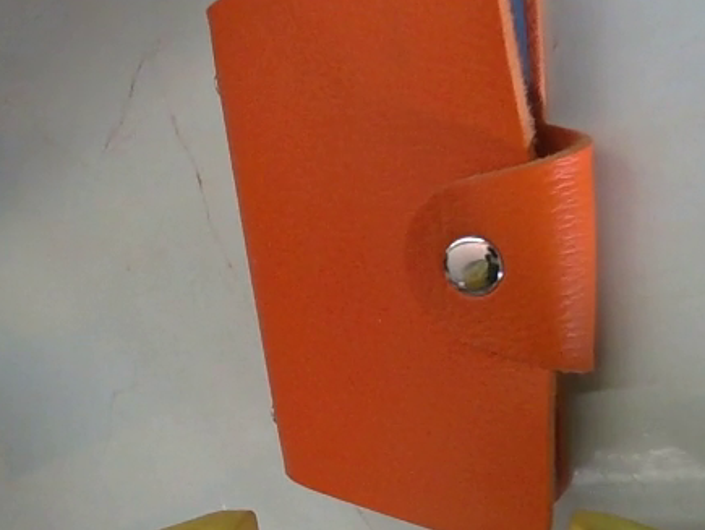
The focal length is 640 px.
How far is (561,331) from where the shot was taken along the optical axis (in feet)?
0.291

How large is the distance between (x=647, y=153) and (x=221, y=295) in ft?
0.384

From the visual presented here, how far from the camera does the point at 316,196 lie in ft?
0.375

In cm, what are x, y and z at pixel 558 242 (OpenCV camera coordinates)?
(2.8, -0.3, 8.6)

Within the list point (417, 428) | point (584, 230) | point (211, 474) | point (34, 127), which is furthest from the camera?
point (34, 127)

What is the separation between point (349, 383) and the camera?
0.120m

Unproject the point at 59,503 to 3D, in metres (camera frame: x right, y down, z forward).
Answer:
(-0.137, 0.112, 0.300)

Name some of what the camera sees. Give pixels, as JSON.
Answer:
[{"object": "silver button", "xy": [474, 265]}]

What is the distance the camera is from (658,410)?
10.1cm

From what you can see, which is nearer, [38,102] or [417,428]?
[417,428]

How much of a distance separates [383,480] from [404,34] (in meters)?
0.079

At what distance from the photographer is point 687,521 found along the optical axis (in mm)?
101

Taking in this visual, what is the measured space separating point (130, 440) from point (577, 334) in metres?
0.192

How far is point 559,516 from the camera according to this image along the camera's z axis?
118mm

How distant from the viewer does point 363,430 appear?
0.121 metres

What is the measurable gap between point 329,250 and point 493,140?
38 millimetres

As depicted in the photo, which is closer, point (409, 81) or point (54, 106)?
point (409, 81)

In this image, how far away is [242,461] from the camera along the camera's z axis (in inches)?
7.39
